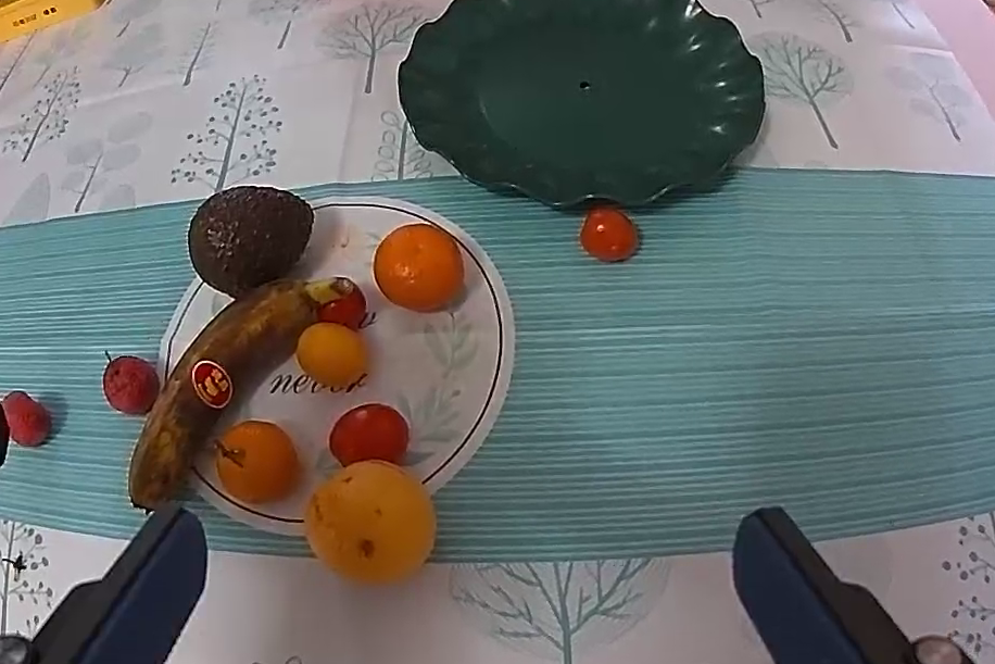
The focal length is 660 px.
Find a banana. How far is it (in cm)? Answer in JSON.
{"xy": [264, 323], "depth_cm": 32.3}
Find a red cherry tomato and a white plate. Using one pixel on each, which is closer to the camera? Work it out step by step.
Red cherry tomato: pixel (373, 430), depth: about 29.7 cm
White plate: pixel (440, 366), depth: about 33.9 cm
Comparison: 29.7 < 33.9
Answer: red cherry tomato
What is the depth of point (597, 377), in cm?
32.5
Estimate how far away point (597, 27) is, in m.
0.450
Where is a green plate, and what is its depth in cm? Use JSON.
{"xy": [572, 87], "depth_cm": 42.1}
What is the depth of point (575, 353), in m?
0.334
